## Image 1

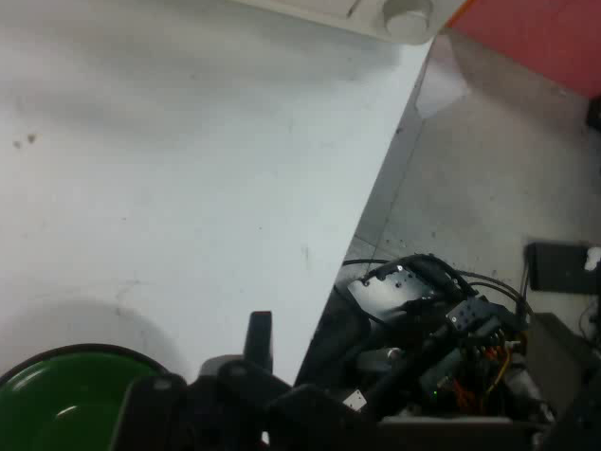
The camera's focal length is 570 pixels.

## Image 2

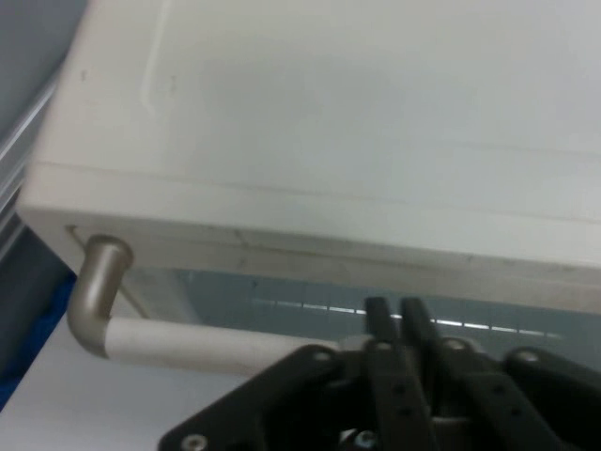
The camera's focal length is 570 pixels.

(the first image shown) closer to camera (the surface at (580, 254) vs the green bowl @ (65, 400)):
green bowl @ (65, 400)
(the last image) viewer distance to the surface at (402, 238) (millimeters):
238
